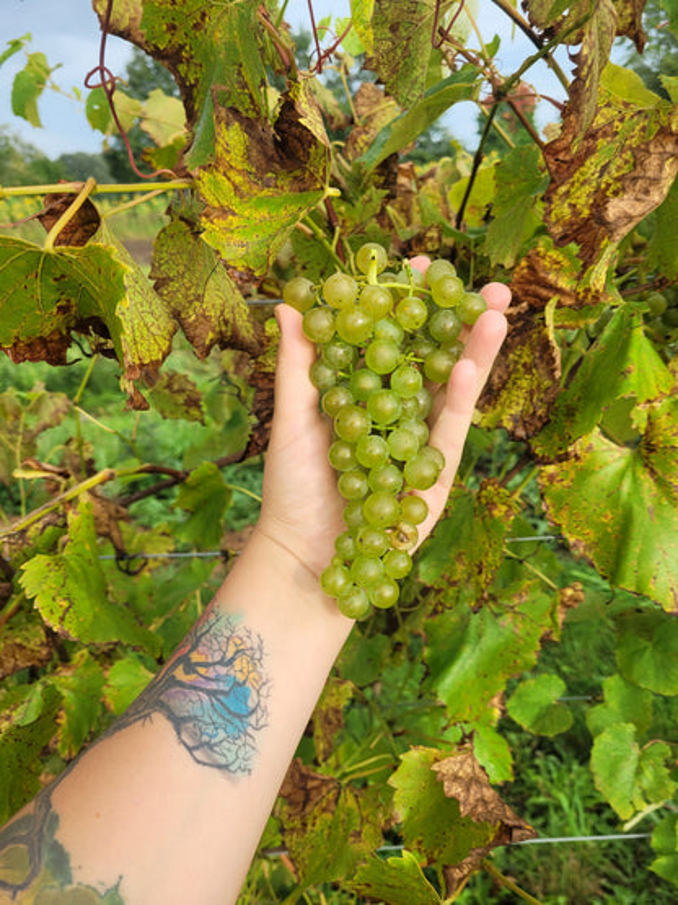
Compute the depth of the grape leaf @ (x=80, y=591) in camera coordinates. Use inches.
20.5 inches.
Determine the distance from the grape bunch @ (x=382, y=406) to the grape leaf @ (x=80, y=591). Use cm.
21.3 centimetres.
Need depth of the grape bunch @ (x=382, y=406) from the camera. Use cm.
42.7 centimetres.
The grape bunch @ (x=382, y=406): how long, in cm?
17.2 centimetres.
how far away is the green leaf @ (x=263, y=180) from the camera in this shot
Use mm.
415 millimetres.
